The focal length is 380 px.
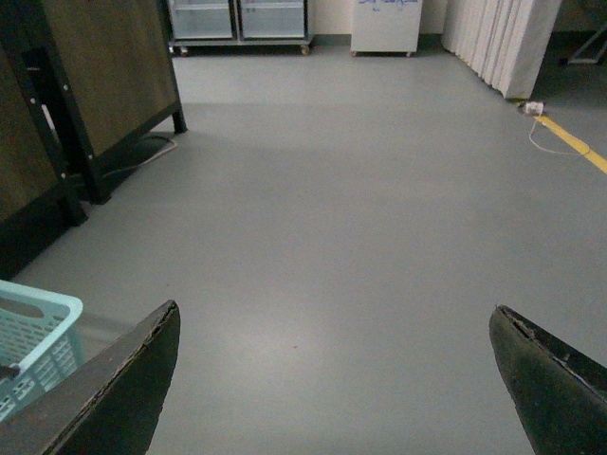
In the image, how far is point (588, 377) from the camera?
7.1 cm

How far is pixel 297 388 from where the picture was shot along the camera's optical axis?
66.3 cm

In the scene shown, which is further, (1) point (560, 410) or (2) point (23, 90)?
(2) point (23, 90)

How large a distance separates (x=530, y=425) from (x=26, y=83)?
3.901 ft

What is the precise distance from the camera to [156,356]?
8.4cm

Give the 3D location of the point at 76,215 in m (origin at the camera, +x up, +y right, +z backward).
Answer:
(0.049, -0.670, -1.104)

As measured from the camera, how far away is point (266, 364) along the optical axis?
70.3 centimetres

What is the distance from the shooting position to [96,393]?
0.217ft

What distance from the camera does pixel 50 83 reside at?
1.004 metres

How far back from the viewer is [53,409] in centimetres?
6.3

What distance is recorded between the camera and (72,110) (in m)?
1.051

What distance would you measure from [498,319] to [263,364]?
2.164ft

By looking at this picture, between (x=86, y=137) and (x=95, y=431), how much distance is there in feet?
4.127

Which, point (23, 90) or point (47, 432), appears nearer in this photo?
point (47, 432)

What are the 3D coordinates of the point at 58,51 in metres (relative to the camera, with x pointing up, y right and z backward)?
(0.484, -0.657, -1.001)

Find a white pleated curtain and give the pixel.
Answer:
(493, 38)
